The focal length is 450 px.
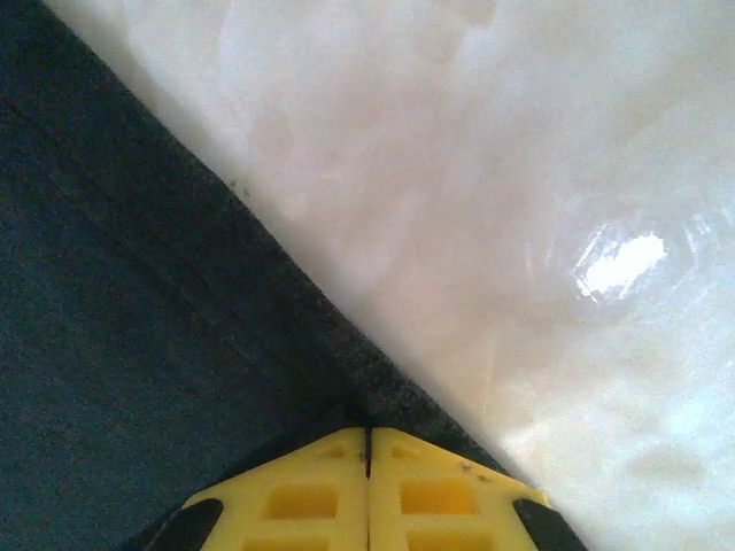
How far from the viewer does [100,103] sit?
0.07 metres

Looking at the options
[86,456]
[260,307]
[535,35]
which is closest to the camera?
[535,35]

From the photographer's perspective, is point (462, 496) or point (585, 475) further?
point (585, 475)

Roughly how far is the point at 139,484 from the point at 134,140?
8.1cm

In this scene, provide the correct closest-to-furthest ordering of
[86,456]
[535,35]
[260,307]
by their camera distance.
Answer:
[535,35], [260,307], [86,456]

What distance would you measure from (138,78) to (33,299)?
5.0 cm

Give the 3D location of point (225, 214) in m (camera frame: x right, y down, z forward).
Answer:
(-0.025, -0.011, 0.078)

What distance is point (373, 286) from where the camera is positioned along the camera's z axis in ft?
0.27

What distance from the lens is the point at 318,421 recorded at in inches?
3.55

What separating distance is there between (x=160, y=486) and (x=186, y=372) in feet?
0.12

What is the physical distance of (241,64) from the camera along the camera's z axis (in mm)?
70

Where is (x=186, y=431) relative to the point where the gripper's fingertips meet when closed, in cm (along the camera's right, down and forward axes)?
(-4.0, -0.3, 0.4)

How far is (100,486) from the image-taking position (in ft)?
0.36

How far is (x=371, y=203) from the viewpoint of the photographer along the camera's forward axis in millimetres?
76

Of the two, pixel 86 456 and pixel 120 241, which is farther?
pixel 86 456

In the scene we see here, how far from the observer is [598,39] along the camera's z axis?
62 mm

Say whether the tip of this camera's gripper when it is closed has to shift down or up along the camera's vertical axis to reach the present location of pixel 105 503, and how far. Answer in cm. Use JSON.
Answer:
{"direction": "down", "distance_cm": 2.2}

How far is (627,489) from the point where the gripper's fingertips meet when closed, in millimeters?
55

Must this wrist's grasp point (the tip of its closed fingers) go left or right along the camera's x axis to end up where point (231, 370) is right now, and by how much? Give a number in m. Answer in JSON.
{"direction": "left", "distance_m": 0.028}

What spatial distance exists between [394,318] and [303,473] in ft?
0.10

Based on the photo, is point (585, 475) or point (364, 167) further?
point (585, 475)

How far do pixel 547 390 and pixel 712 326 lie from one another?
0.03 m

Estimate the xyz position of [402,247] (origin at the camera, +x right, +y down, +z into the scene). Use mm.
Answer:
(6, -6, 78)

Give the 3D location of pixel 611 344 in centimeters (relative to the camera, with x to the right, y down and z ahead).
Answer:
(4.4, 1.2, 8.1)

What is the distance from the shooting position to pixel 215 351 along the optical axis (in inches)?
3.46

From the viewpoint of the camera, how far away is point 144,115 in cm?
7.3

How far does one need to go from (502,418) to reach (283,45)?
78 mm
